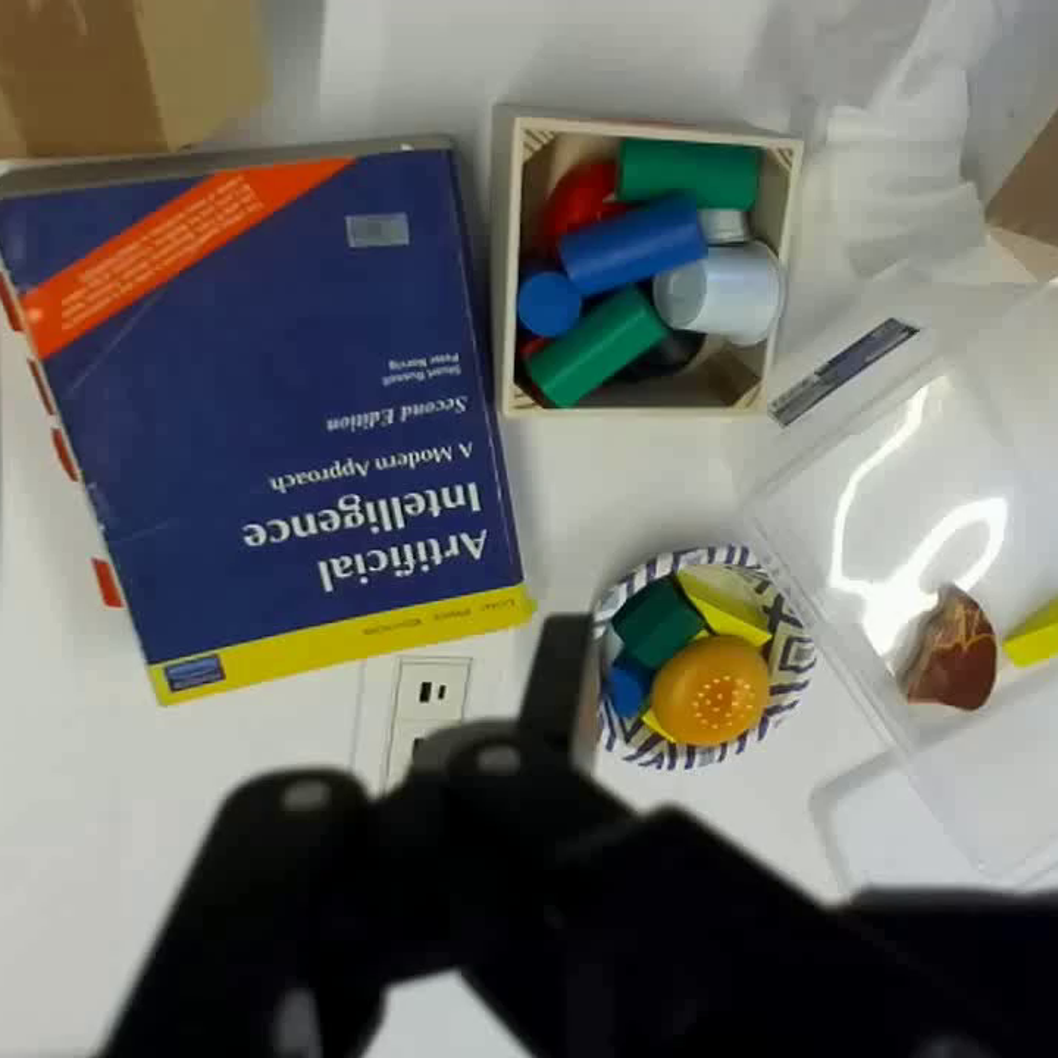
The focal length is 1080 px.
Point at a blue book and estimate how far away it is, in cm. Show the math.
Location: (244, 288)
Opposite edges: (212, 156), (328, 664)
Size in the image = √((328 − 212)² + (664 − 156)²) = 521 px
Real size ≈ 22.8 cm
Depth = focal length × real size ÷ size in the image = 1080 × 22.8 ÷ 521 = 47.3 cm
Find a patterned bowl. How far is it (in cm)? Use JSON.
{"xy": [631, 739], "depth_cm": 60.7}
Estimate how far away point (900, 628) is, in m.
0.64
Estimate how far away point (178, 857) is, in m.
0.62
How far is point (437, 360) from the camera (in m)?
0.47
